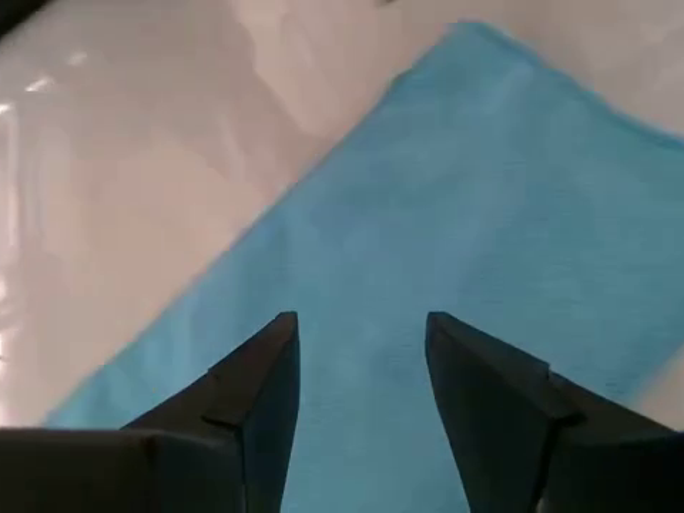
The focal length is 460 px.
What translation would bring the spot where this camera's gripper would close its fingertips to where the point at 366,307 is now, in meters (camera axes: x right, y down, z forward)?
(0.004, -0.001, 0.069)

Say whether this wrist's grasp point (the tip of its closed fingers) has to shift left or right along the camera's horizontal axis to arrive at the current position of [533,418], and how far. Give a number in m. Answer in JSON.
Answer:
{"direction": "right", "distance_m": 0.020}

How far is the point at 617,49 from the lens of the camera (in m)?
0.182

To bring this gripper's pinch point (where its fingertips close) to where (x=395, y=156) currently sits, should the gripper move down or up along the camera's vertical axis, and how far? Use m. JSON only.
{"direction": "up", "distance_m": 0.063}

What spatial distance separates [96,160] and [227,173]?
0.097 metres

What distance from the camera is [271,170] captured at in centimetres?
22.0

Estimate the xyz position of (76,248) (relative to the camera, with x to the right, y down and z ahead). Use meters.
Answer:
(-0.145, -0.004, 0.245)

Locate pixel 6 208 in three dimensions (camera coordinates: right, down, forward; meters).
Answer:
(-0.210, -0.030, 0.279)

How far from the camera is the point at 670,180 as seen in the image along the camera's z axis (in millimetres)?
158

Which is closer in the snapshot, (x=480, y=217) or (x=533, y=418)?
(x=533, y=418)

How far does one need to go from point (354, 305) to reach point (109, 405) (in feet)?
0.397

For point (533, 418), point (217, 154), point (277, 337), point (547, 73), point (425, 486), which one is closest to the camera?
point (533, 418)

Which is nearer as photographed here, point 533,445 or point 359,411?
point 533,445

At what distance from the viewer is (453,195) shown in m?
0.183

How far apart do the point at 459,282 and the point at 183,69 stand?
0.684ft

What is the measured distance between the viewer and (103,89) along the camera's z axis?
0.290 metres

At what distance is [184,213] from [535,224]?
0.160 m

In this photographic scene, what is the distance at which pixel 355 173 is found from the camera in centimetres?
20.3

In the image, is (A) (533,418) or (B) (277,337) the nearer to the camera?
(A) (533,418)

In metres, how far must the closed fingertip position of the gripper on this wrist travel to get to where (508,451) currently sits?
0.044

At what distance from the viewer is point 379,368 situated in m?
0.168

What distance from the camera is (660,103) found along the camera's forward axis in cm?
16.9

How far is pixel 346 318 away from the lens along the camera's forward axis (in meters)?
0.179

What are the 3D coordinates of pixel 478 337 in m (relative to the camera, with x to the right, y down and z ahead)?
(0.026, 0.016, 0.091)

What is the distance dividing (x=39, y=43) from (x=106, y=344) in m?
0.265

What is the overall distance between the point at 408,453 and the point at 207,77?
8.75 inches

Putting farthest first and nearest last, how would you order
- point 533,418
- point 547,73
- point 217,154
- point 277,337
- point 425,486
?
point 217,154, point 547,73, point 425,486, point 277,337, point 533,418
